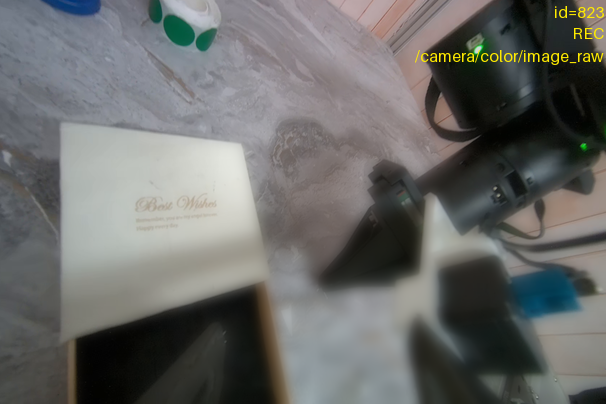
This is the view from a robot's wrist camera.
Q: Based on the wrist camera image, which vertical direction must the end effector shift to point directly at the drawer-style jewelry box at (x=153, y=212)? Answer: For the jaws to point directly at the drawer-style jewelry box at (x=153, y=212), the camera frame direction is up.
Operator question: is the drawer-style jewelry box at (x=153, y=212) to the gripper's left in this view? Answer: Yes
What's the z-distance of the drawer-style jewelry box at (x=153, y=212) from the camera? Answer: Along the camera's viewing axis, the drawer-style jewelry box at (x=153, y=212) is 122 millimetres out.
